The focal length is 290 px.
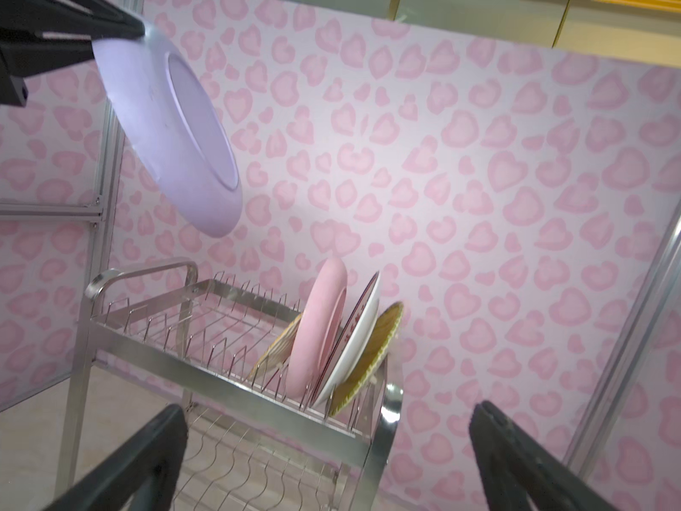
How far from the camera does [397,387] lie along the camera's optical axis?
1.008 ft

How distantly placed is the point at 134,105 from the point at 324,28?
573 mm

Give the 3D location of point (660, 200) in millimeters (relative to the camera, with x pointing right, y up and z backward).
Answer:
(579, 94, -551)

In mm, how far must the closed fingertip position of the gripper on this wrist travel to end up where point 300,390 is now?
257

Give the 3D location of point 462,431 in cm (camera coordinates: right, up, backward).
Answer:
(27.0, -36.7, -64.9)

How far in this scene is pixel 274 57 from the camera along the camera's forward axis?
0.64m

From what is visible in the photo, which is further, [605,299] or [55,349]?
[55,349]

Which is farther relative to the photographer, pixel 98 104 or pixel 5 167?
pixel 98 104

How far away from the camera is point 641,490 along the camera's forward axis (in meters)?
0.50

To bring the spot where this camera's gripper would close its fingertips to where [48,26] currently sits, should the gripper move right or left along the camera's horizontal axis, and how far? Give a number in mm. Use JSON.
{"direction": "left", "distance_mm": 168}

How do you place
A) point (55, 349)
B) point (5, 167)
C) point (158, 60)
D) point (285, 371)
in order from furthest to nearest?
point (55, 349), point (5, 167), point (285, 371), point (158, 60)

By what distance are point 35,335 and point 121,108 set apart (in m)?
0.80

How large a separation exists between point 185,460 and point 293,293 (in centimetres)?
39.6

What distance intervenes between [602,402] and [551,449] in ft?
0.45

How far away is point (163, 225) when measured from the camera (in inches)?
28.46

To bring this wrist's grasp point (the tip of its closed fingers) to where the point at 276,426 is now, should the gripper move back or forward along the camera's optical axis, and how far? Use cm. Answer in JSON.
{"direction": "forward", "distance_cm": 20.9}

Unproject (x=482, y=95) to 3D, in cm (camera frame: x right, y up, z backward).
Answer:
(28.2, 29.9, -58.9)

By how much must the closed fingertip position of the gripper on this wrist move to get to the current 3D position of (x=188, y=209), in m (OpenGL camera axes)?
(-0.117, 0.086, -0.132)

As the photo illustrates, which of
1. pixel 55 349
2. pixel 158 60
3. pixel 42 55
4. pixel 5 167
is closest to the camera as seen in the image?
pixel 42 55

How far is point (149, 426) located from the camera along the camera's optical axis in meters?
0.08

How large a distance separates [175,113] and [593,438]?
0.84 m

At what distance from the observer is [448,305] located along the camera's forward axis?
63.3cm

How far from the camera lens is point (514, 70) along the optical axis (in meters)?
0.57

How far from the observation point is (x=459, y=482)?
2.167ft

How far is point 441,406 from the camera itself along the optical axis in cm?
65.3

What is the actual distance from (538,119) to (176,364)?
28.51 inches

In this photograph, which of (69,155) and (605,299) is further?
(69,155)
